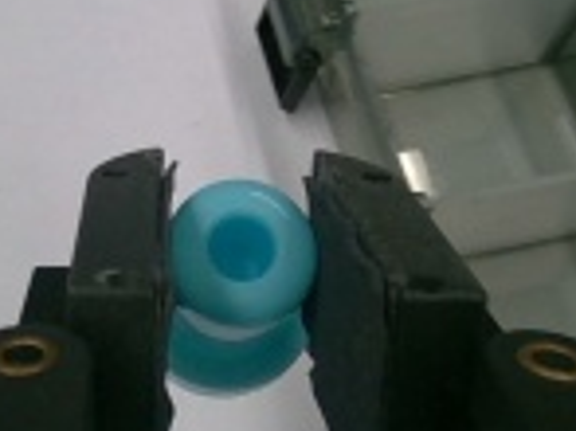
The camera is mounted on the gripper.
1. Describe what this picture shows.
Two dark gripper fingers hold a shiny blue, rounded object with a recessed center above a white surface, with a clear container nearby.
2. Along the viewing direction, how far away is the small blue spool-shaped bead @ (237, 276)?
roughly 8.9 centimeters
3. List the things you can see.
A blue rounded object, two dark gripper fingers, a clear container with a dark clip-like part, and a white surface.
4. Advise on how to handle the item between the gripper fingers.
Keep a gentle, steady squeeze on its opposite sides, since its smooth, rounded surface could slip.
